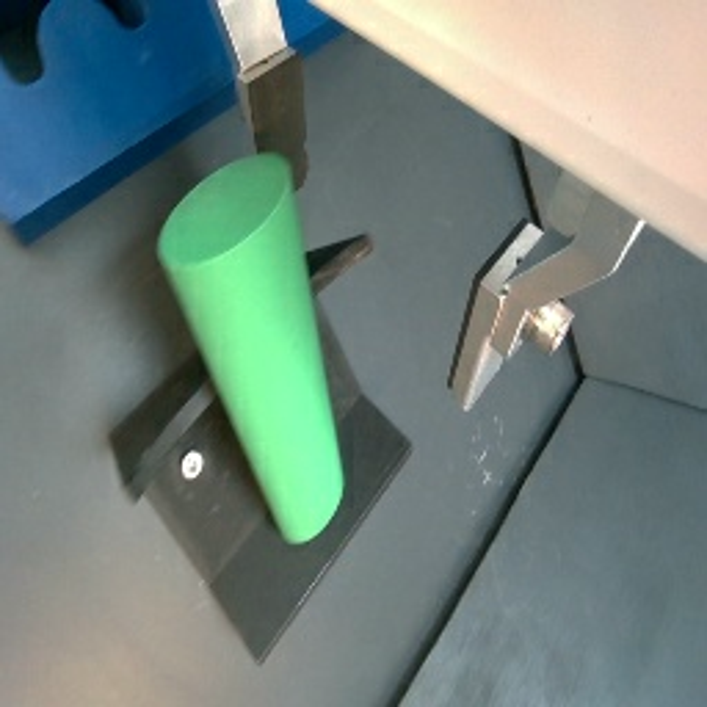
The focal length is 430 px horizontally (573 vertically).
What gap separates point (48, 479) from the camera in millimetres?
190

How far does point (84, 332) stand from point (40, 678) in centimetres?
11.7

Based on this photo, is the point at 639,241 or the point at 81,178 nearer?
the point at 81,178

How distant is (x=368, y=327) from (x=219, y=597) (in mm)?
146

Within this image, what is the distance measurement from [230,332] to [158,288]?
103 mm

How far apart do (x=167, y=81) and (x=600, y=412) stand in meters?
0.394

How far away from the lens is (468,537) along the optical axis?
1.107ft

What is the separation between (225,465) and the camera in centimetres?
22.5

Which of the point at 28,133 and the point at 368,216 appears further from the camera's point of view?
the point at 368,216

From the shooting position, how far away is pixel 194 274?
115mm

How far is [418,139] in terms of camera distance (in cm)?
29.8

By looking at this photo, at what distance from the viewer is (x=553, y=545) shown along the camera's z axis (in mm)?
339

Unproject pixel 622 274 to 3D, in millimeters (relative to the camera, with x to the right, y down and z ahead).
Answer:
(237, -50, 365)

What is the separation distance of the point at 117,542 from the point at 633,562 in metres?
0.365

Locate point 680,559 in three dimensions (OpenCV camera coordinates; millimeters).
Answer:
(266, 123, 338)

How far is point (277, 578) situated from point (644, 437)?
34.2cm

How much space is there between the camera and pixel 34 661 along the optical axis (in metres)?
0.189

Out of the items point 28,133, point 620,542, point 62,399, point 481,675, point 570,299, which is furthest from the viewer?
point 570,299

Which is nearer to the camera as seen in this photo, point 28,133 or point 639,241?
point 28,133

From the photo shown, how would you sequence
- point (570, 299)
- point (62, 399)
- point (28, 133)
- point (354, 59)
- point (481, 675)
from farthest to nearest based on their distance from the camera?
point (570, 299) > point (481, 675) > point (354, 59) > point (62, 399) > point (28, 133)

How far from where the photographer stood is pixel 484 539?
34.8 centimetres

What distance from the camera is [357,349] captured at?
276 mm

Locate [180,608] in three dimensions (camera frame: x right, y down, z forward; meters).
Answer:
(-0.086, 0.100, 0.222)
